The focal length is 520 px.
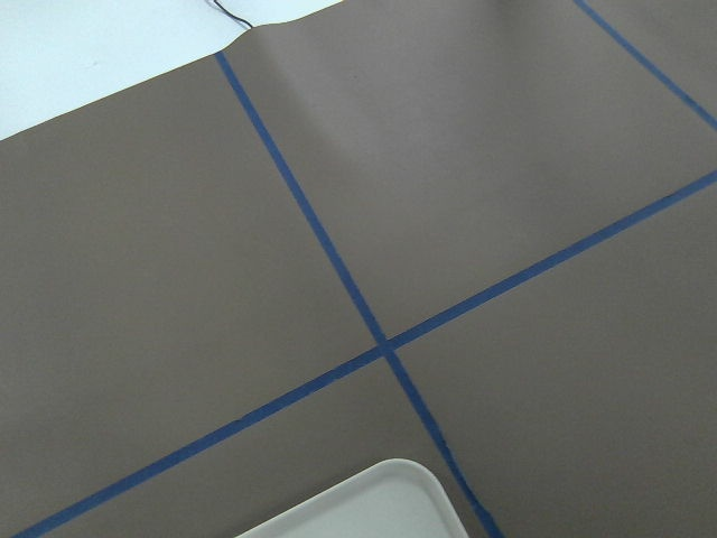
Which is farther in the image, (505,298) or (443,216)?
(443,216)

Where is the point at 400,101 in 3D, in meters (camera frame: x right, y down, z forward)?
(0.044, -0.180, 0.548)

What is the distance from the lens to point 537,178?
498mm

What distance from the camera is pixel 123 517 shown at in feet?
1.29

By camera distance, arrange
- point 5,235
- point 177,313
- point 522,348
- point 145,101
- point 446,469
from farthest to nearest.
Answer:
1. point 145,101
2. point 5,235
3. point 177,313
4. point 522,348
5. point 446,469

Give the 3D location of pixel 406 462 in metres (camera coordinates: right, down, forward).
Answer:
(0.035, 0.142, 0.389)

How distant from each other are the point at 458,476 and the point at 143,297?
309 mm

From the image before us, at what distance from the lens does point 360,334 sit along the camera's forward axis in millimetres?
443

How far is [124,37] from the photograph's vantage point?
2.514ft

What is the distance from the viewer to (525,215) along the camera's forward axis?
48.2 centimetres

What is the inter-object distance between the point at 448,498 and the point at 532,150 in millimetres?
330

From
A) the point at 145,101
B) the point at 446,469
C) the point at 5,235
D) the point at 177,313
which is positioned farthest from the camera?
the point at 145,101

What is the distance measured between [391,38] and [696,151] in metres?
0.34

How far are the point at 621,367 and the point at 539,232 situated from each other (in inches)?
5.26

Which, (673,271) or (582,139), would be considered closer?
(673,271)

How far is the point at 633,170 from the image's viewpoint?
49.5 centimetres

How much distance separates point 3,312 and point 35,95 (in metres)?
0.40

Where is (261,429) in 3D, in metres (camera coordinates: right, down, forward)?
(-0.078, 0.125, 0.415)

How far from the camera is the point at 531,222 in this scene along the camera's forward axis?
47.9 centimetres

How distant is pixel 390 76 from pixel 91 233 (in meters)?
0.34

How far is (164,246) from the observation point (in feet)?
1.61

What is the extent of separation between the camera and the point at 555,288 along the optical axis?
450 mm

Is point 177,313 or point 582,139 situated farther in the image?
point 582,139
